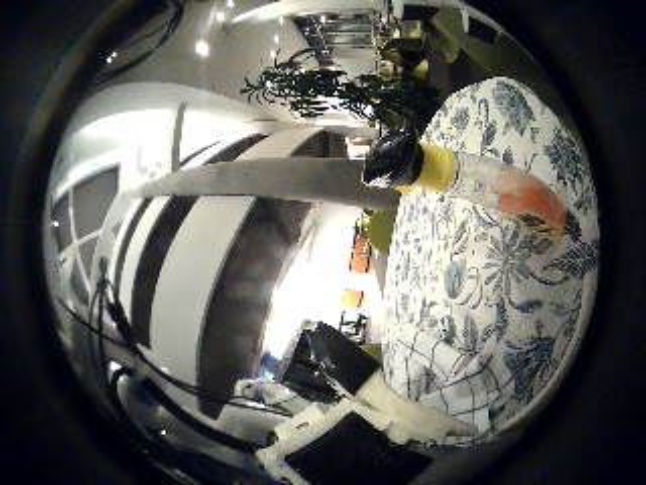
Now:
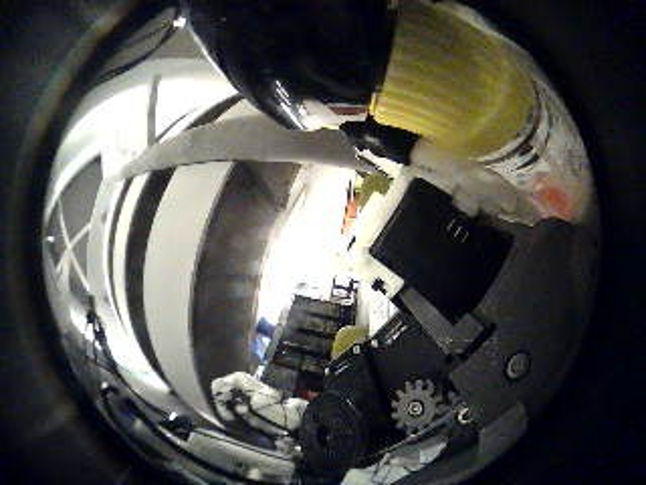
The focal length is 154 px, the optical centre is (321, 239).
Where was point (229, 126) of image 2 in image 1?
[252, 165]
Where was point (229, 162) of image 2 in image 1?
[250, 197]
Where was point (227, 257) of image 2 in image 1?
[241, 284]
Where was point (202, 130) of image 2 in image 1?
[227, 165]
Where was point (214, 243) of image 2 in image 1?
[232, 269]
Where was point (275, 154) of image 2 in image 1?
[293, 193]
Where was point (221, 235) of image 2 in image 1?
[238, 262]
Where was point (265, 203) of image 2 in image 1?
[280, 236]
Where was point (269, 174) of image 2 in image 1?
[285, 210]
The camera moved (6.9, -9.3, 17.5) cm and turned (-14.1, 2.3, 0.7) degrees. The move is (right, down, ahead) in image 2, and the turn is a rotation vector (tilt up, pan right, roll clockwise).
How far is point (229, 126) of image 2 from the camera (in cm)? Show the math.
In image 1: (252, 165)
Lens distortion: too large to triangulate
Depth by eye ≈ 140.6 cm
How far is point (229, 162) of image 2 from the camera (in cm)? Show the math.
In image 1: (250, 197)
Lens distortion: too large to triangulate
Depth by eye ≈ 170.9 cm
